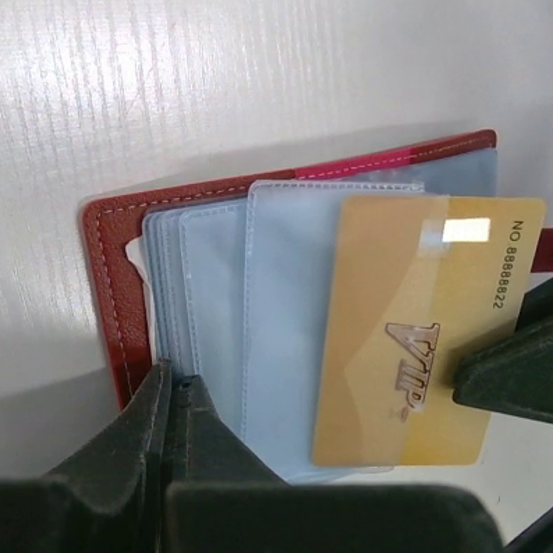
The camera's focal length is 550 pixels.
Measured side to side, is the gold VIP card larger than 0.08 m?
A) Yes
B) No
B)
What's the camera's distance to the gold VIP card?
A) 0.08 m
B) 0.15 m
B)
